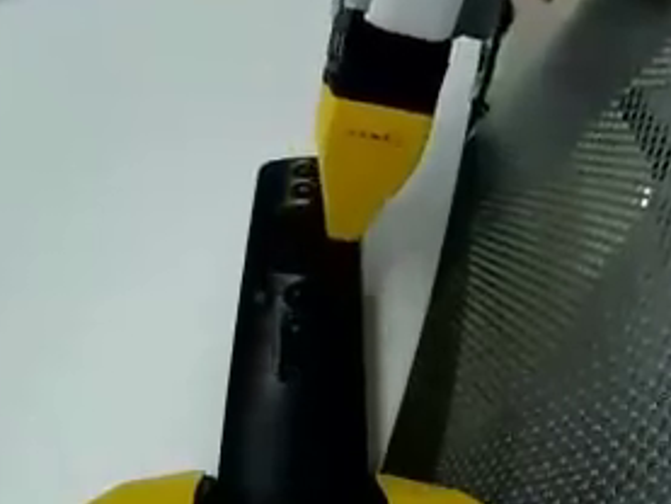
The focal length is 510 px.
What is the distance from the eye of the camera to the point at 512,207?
0.185m

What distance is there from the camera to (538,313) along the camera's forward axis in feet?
0.501

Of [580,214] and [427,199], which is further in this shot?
[427,199]

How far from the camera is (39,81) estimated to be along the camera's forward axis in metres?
0.266

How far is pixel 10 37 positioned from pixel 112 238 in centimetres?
26.6

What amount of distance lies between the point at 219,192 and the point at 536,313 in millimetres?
130

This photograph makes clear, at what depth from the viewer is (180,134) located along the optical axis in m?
0.231

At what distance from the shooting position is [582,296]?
0.141 meters

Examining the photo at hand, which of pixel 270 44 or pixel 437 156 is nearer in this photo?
pixel 437 156

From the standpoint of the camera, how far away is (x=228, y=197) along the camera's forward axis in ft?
0.667

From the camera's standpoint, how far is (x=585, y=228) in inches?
5.96

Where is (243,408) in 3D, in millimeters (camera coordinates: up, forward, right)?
(-41, 128, -23)

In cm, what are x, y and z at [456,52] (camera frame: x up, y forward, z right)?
(12.3, 29.5, 7.7)

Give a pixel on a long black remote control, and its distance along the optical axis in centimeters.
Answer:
(284,350), 13.6 centimeters

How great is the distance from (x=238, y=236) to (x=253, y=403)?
0.257 feet

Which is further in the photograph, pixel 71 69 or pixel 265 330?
pixel 71 69

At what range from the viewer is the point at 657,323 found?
114 mm

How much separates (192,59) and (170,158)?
0.318ft
